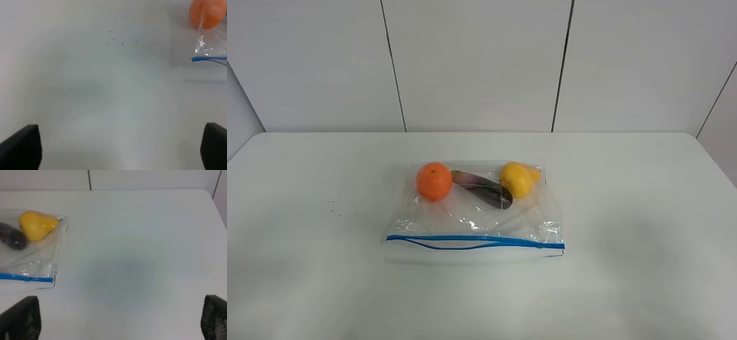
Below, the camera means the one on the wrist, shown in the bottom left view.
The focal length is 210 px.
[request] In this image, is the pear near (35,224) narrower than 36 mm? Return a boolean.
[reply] False
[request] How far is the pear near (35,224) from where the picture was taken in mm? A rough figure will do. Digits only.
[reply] 464
